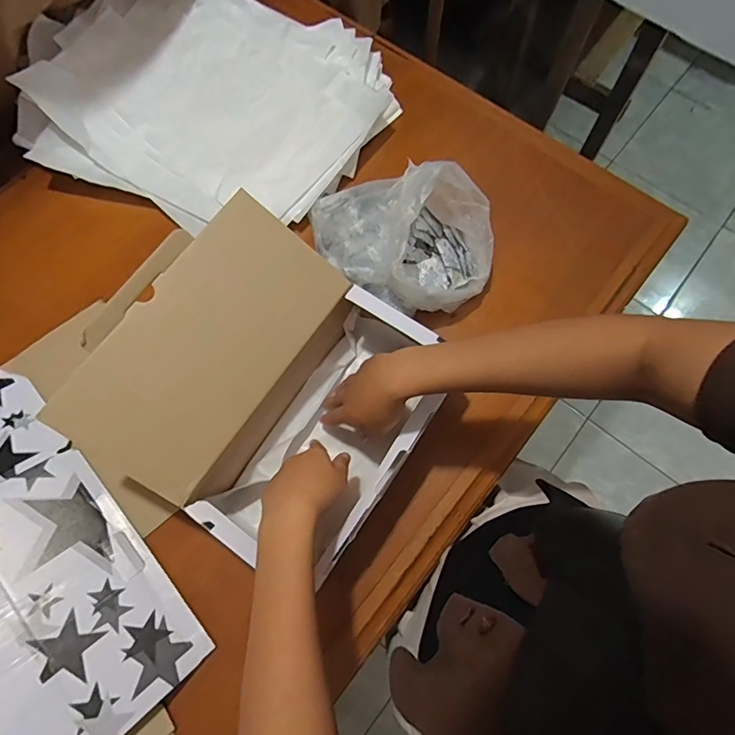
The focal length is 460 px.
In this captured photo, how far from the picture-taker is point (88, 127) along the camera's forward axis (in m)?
0.641

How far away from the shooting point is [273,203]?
0.620 meters

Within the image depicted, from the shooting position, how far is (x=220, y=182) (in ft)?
2.069

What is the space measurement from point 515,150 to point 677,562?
614 millimetres

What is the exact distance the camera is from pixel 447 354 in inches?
15.36

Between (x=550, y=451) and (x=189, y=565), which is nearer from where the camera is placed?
(x=189, y=565)

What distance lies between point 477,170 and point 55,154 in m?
0.580

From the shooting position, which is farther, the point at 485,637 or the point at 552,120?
the point at 552,120

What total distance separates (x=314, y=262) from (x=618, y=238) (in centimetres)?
42.1

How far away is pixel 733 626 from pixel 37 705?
0.540 metres

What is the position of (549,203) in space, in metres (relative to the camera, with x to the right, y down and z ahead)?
(0.252, -0.227, 0.644)

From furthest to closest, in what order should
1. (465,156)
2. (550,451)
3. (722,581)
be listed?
(550,451)
(465,156)
(722,581)

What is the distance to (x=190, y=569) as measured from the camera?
51.4cm

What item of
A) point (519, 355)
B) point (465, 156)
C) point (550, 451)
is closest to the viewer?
point (519, 355)

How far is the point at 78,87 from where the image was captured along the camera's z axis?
0.647m

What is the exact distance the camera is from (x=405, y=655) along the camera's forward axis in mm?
344

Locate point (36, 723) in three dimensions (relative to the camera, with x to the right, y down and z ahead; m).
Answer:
(-0.294, 0.317, 0.413)

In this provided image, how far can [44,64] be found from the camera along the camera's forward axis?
608mm

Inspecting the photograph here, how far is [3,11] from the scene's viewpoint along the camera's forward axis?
21.57 inches

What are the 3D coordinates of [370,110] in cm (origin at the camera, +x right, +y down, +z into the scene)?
(0.4, -35.3, 63.9)

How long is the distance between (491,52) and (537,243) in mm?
1139

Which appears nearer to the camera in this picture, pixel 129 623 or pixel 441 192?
pixel 129 623

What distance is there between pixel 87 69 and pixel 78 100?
0.053 meters
